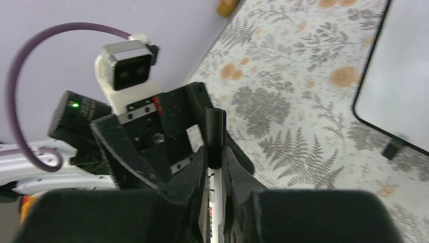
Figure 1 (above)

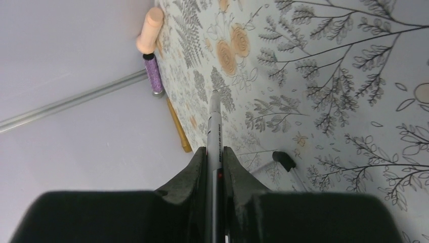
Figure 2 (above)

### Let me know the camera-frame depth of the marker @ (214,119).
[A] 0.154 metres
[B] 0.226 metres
A

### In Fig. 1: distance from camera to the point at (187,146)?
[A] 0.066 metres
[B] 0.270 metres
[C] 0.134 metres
B

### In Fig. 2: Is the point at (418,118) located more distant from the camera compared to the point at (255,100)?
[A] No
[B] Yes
A

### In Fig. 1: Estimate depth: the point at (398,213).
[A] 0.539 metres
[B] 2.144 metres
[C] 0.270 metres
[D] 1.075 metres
C

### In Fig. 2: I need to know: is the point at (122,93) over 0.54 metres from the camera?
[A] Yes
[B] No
A

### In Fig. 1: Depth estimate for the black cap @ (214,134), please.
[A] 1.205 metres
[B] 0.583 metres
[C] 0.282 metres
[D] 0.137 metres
D

